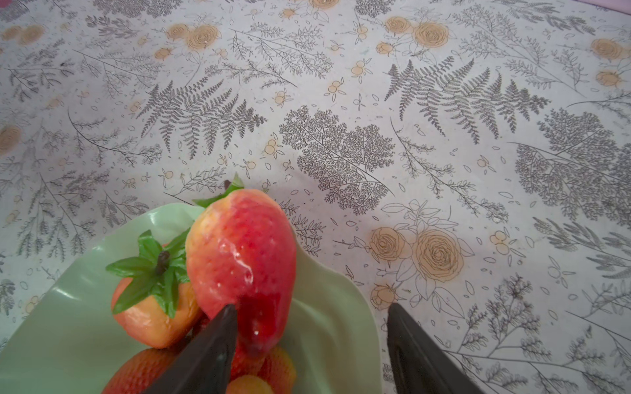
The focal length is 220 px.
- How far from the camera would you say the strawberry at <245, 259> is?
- 10.0 cm.
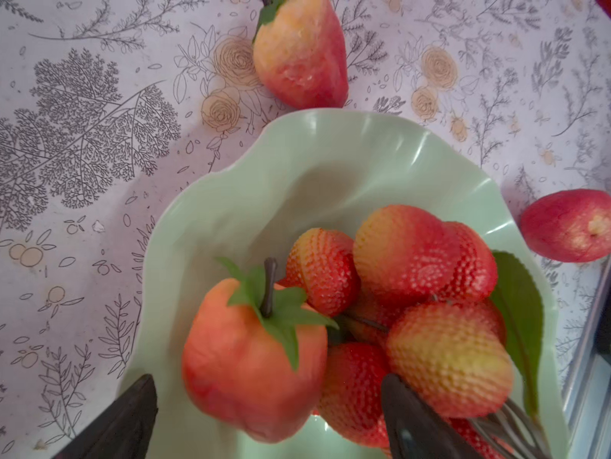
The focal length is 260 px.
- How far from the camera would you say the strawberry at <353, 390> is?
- 10.3 cm.
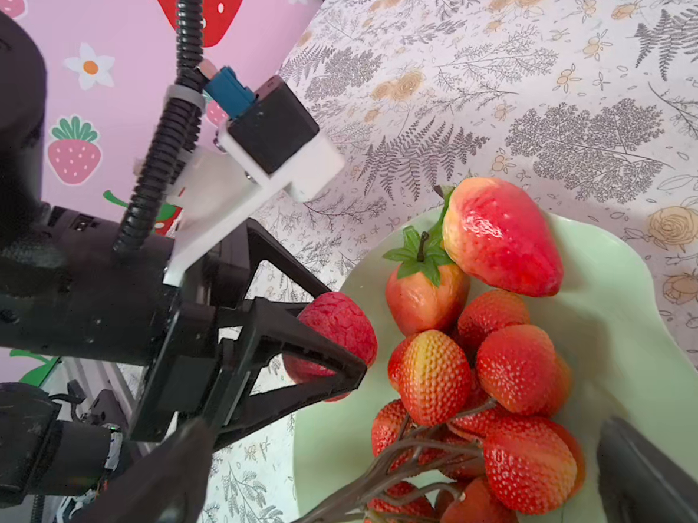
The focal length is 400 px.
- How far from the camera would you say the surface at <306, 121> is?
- 14.7 cm.
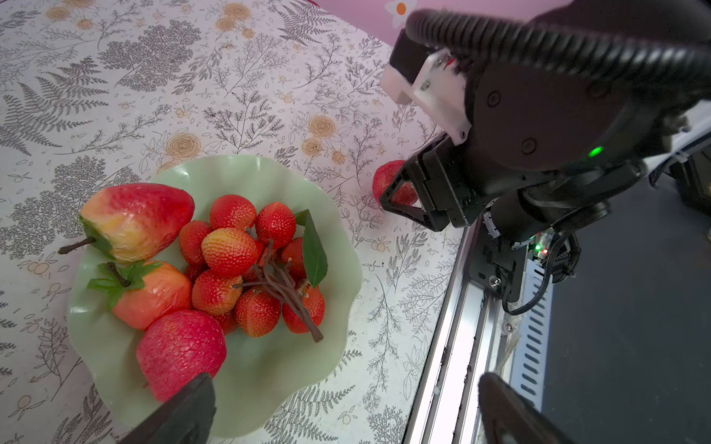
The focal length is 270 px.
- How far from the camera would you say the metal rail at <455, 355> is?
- 29.4 cm.
